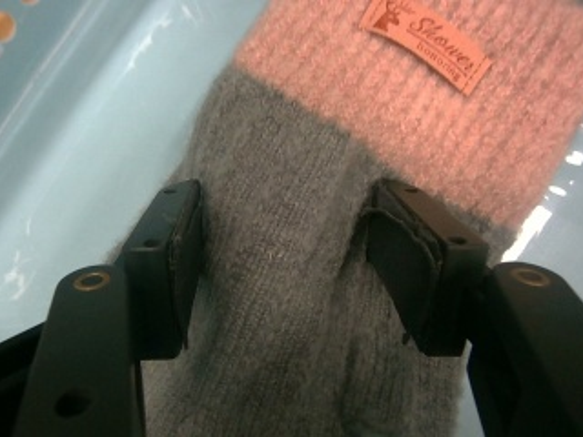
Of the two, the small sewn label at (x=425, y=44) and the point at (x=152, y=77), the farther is the point at (x=152, y=77).
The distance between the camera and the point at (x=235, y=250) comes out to ten centimetres.
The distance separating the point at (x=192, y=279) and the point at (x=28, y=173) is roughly nine centimetres.
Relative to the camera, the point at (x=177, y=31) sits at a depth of fourteen centimetres.
